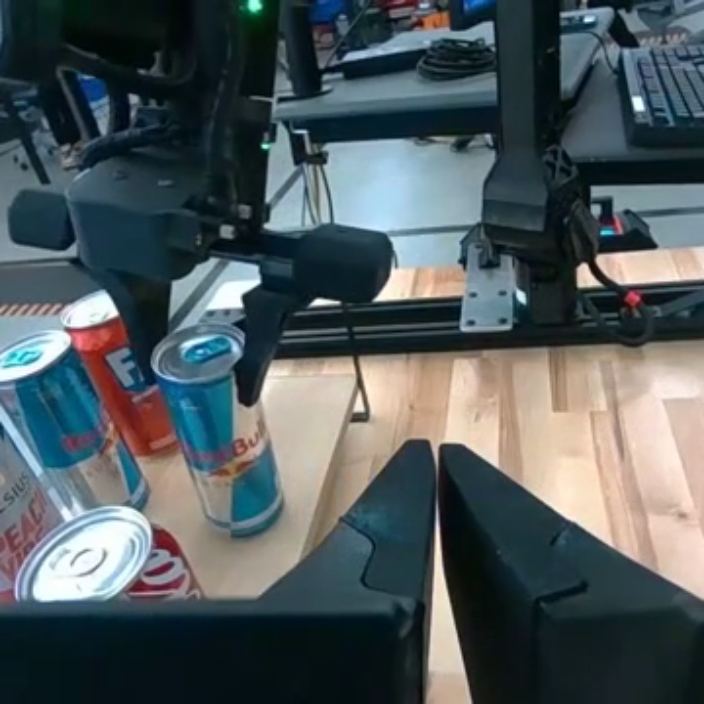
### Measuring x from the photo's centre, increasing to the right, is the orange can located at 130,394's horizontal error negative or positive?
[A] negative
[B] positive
[A] negative

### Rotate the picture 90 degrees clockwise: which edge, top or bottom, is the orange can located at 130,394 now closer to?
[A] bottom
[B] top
[B] top

